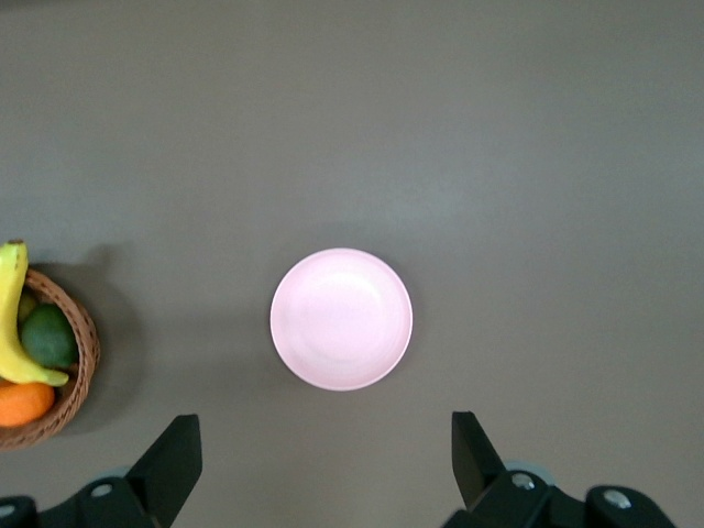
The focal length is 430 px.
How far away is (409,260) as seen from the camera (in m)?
0.610

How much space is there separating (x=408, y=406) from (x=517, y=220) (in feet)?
1.023

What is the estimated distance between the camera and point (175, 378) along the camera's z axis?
24.21 inches

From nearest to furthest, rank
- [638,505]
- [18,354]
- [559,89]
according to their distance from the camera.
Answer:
[638,505], [18,354], [559,89]

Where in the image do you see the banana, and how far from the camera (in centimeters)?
(11, 320), 52.4 centimeters

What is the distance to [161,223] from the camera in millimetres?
603

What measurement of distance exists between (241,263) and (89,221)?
0.224 m

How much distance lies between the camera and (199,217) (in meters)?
0.604

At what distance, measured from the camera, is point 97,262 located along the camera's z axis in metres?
0.604

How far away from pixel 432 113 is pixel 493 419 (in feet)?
1.482

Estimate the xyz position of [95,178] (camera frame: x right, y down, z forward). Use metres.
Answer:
(-0.369, -0.124, 0.599)

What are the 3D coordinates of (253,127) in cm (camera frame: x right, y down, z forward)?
(-14.3, -19.6, 59.9)

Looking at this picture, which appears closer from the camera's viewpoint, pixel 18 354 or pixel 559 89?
pixel 18 354

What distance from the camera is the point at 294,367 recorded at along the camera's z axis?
59.6 cm

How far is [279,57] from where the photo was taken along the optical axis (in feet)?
1.953

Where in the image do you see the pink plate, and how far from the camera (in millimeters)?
(340, 319), 605 millimeters

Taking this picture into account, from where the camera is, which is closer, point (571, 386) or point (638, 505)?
point (638, 505)

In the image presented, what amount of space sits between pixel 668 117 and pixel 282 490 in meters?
0.780

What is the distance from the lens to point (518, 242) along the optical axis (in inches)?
24.07
